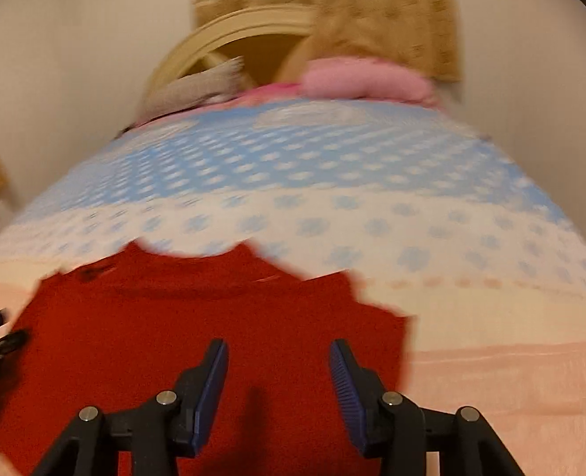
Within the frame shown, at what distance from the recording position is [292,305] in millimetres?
214

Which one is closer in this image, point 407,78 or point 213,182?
point 213,182

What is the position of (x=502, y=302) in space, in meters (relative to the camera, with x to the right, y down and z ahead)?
(0.195, 0.050, 0.192)

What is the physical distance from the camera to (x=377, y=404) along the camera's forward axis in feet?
0.221

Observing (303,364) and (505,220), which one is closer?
(303,364)

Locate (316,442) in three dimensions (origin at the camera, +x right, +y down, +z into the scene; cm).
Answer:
(1.5, 11.5, 12.3)

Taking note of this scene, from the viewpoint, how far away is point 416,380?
15.6 cm

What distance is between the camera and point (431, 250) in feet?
0.837

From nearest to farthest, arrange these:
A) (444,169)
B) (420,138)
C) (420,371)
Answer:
1. (420,371)
2. (444,169)
3. (420,138)

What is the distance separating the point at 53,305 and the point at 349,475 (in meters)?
0.354

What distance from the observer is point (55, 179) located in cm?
136.8

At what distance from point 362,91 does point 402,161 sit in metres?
0.672

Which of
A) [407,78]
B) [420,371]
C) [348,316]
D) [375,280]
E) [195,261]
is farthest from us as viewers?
[407,78]

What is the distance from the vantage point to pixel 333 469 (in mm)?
109

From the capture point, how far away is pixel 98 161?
0.810 metres

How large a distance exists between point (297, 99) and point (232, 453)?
109.9 cm

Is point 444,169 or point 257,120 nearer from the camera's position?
point 444,169

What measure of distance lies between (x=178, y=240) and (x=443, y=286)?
0.951 feet

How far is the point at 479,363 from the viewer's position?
0.506 feet

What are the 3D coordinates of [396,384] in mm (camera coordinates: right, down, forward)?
(69, 92, 150)

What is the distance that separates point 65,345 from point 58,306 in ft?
0.246

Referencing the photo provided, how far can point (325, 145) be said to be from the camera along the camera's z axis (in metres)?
0.516
